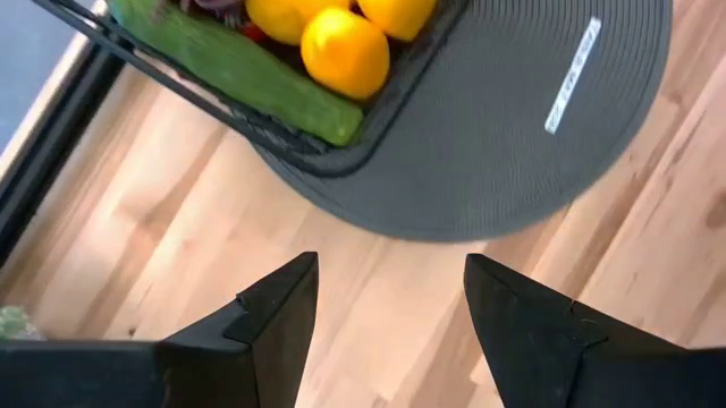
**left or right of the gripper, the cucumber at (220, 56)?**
left

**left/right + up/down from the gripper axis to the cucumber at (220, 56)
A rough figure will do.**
left: 0.10 meters, up: 0.07 meters

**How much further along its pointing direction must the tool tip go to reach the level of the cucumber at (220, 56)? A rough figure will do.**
0.14 meters

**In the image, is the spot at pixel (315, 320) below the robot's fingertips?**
yes

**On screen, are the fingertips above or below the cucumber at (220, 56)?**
below

